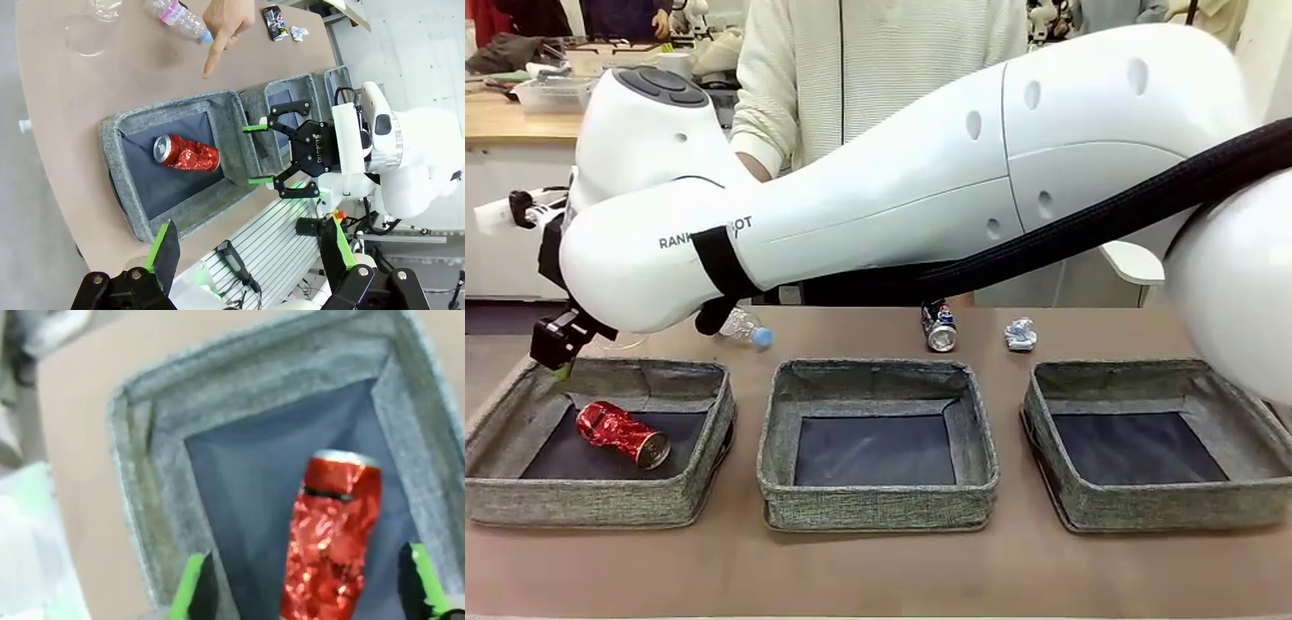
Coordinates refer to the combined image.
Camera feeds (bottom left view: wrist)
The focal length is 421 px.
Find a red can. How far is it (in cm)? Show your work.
Position in the image: (330, 539)
Opposite edges: (290, 535), (367, 548)
Size in pixels = sqrt((367 - 290)^2 + (548 - 535)^2) = 78 px
True size: about 5.5 cm
Depth = focal length * true size / size in pixels = 421 * 5.5 / 78 = 29.7 cm
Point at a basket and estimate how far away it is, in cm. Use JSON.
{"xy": [251, 358], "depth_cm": 31.4}
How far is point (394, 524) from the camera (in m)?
0.317
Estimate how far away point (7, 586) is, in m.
0.392
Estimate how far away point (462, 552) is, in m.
0.291
